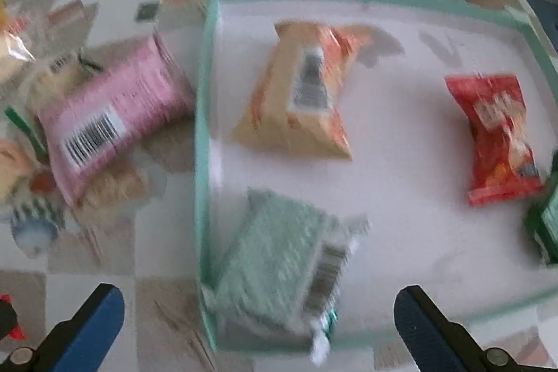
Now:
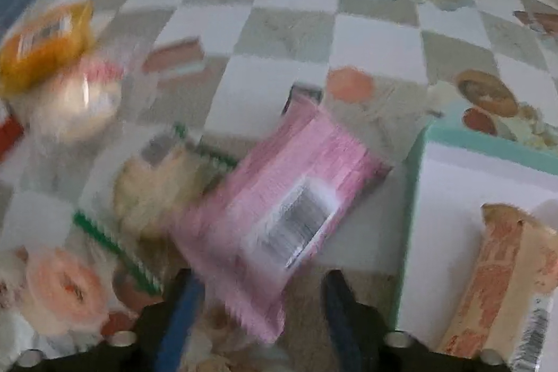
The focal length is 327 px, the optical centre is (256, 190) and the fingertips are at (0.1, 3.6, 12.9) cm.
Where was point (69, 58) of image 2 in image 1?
out of view
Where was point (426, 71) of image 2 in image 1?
out of view
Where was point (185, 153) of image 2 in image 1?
[73, 60]
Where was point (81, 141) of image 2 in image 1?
[8, 78]
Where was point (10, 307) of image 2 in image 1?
out of view
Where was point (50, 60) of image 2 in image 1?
out of view
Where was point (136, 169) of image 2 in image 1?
[44, 75]
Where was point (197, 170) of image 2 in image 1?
[77, 70]
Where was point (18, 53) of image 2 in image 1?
out of view
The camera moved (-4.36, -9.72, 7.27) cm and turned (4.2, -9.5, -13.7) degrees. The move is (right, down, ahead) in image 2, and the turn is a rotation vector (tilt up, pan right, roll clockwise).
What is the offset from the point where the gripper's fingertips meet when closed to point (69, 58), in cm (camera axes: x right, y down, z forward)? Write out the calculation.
Match in image 1: out of view, so can't triangulate
Depth ≈ 22.4 cm
Right of the camera ≈ -15.6 cm
Down from the camera ≈ -11.1 cm
From the fingertips = (right, down, depth) − fingertips = (-15.6, -11.1, 22.4) − (0.1, 3.6, 12.9) = (-15.7, -14.7, 9.5) cm
Between the fingers? no
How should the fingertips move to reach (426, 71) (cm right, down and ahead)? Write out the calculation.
Match in image 1: out of view, so can't triangulate
Depth ≈ 19.1 cm
Right of the camera ≈ 11.6 cm
Down from the camera ≈ -8.1 cm
From the fingertips = (right, down, depth) − fingertips = (11.6, -8.1, 19.1) − (0.1, 3.6, 12.9) = (11.5, -11.7, 6.2) cm
Between the fingers? no
